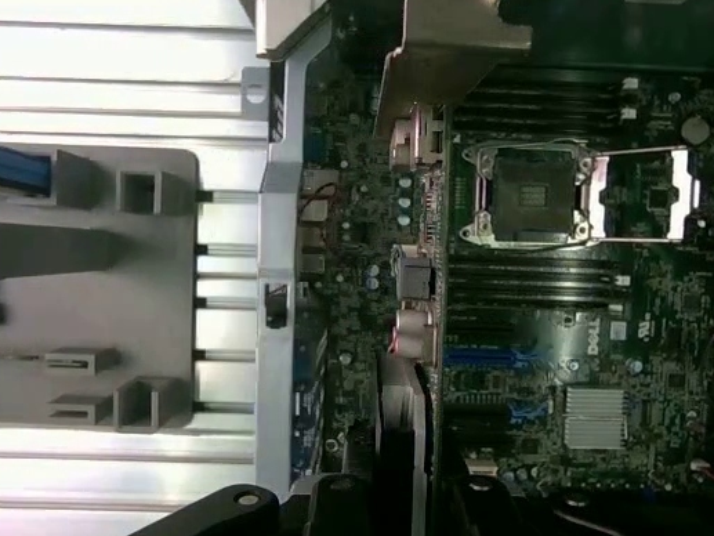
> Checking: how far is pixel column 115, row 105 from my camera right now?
That's 40.9 centimetres.
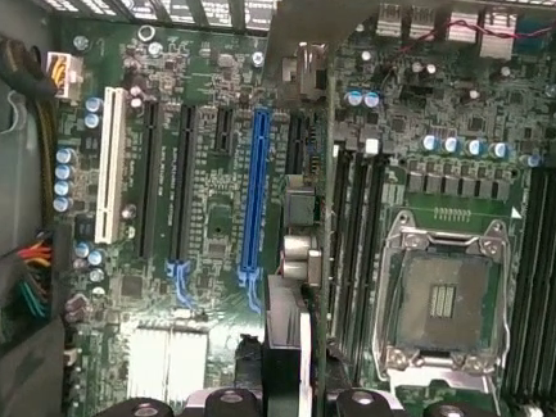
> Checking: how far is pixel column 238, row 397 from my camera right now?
That's 10.9 centimetres.
